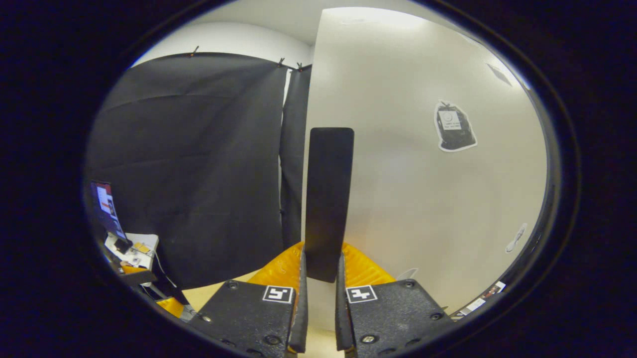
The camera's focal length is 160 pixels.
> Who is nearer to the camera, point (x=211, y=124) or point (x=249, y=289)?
point (x=249, y=289)
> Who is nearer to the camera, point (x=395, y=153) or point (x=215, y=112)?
point (x=395, y=153)
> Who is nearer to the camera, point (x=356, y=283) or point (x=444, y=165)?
point (x=356, y=283)
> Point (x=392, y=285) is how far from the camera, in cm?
7 cm
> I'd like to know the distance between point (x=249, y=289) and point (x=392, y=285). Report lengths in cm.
8 cm
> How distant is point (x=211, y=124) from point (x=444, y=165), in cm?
77 cm
